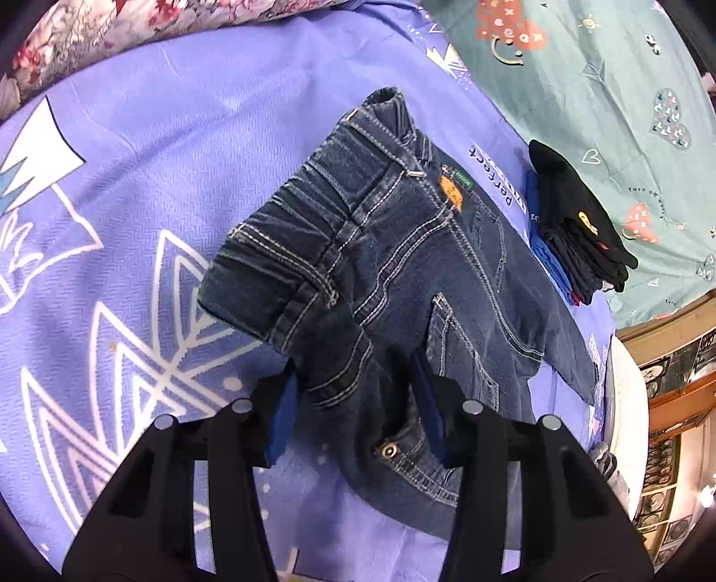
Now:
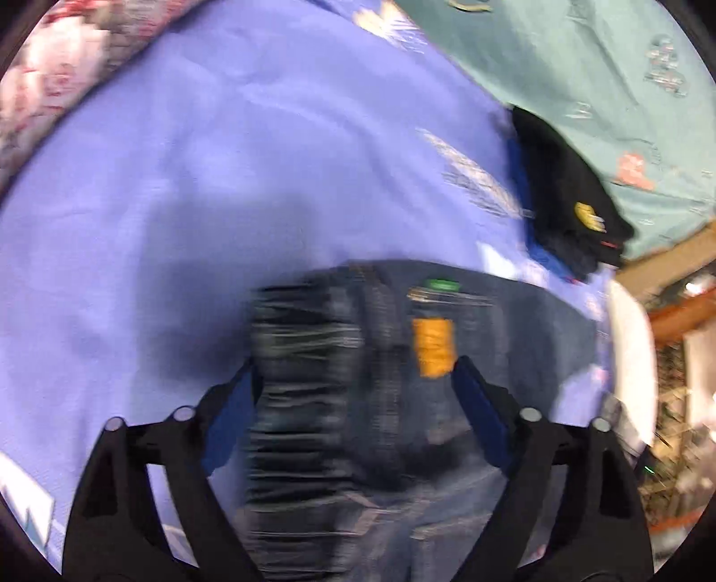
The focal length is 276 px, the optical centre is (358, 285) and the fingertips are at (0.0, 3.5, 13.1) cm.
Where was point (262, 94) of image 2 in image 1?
[358, 68]
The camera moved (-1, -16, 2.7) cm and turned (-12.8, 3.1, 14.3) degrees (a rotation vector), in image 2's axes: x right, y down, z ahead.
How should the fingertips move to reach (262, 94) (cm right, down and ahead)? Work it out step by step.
Match in image 1: (358, 68)
Lens distortion: too large to triangulate
Depth ≈ 16.8 cm
Right of the camera ≈ -7.4 cm
Down from the camera ≈ -14.9 cm
From the fingertips = (right, down, depth) − fingertips = (-7.4, -14.9, 16.8) − (0.0, 3.5, 13.1) = (-7.4, -18.4, 3.7) cm
If I closed now, would that point be between the fingertips? no
